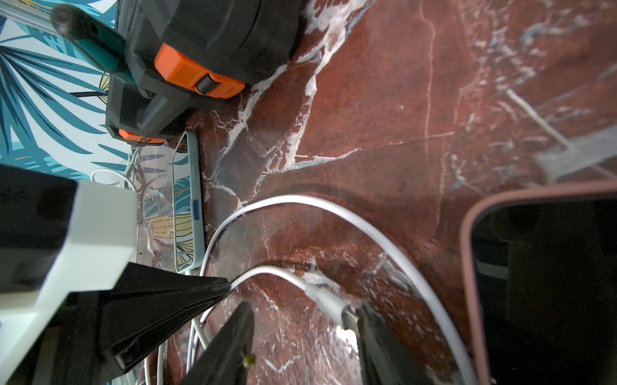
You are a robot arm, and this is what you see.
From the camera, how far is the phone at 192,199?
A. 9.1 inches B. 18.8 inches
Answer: A
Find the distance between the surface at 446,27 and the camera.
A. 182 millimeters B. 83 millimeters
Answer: B
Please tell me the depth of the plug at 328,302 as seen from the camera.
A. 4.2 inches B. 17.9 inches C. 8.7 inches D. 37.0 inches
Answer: A
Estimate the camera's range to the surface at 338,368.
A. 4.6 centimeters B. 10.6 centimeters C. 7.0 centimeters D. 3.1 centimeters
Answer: B
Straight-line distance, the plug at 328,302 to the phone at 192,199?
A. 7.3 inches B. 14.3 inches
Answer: A
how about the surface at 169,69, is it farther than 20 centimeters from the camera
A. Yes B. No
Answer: B
